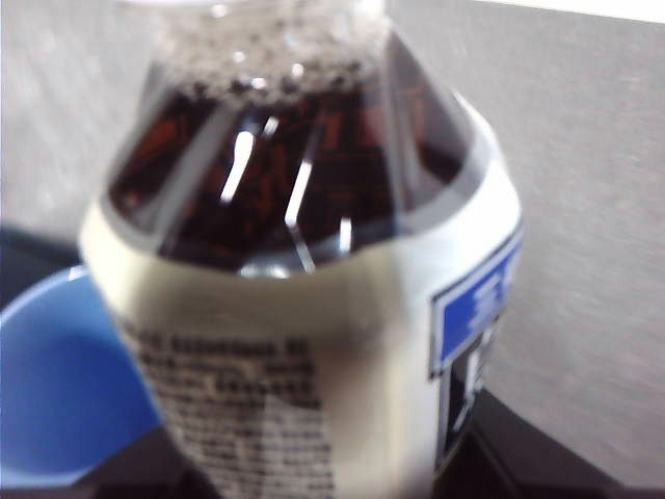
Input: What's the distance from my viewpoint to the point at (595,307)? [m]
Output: 0.290 m
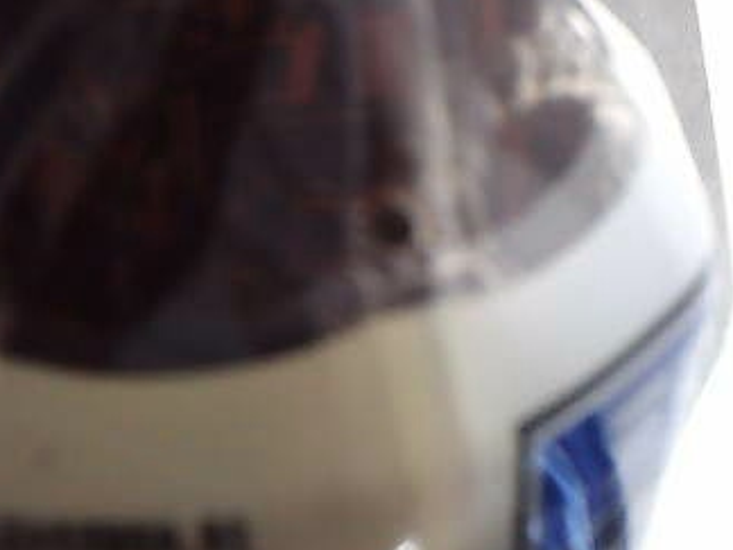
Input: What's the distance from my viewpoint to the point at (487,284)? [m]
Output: 0.211 m
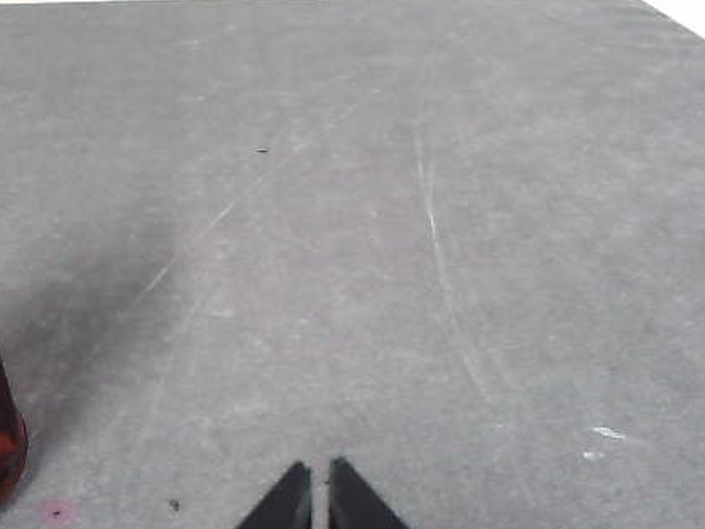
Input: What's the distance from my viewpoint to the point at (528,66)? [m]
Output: 0.574 m
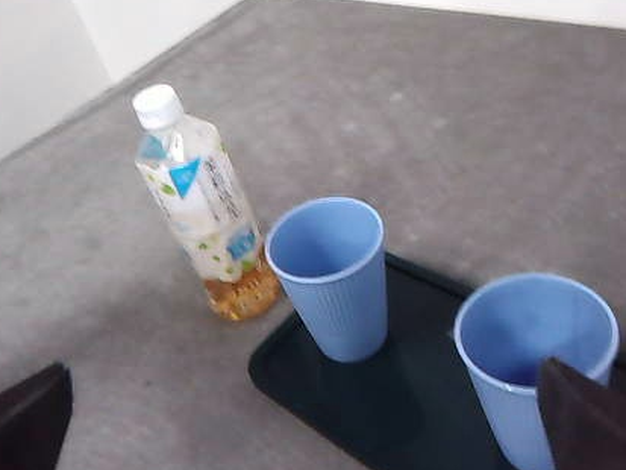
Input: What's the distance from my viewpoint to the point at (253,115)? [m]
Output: 0.822 m
